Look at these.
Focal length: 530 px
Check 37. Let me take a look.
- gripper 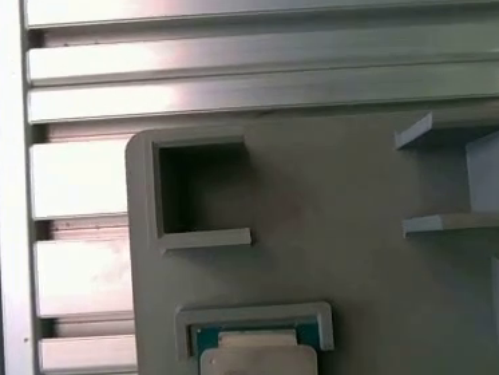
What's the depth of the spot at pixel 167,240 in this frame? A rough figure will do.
17 cm

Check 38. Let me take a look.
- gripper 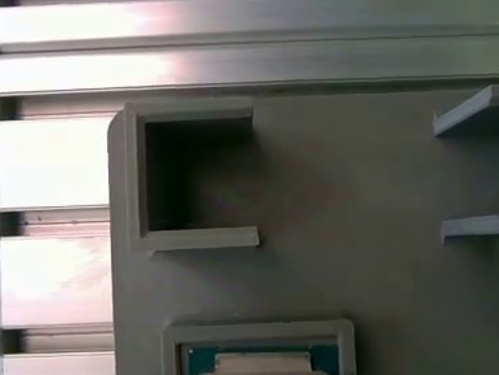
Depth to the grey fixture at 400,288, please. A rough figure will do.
17 cm

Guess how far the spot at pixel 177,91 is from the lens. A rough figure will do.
18 cm

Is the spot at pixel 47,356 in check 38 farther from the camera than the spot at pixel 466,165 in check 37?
no

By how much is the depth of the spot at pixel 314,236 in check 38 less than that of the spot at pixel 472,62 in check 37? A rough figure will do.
5 cm

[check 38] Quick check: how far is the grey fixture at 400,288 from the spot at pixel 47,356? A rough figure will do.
12 cm

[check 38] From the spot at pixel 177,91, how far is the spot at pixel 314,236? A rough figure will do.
7 cm

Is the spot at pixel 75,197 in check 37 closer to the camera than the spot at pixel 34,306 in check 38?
no

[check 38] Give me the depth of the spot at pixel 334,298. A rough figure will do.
17 cm

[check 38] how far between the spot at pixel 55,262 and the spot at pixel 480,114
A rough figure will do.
14 cm

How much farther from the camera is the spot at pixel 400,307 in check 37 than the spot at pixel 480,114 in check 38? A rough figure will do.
6 cm

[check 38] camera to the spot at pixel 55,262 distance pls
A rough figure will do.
18 cm

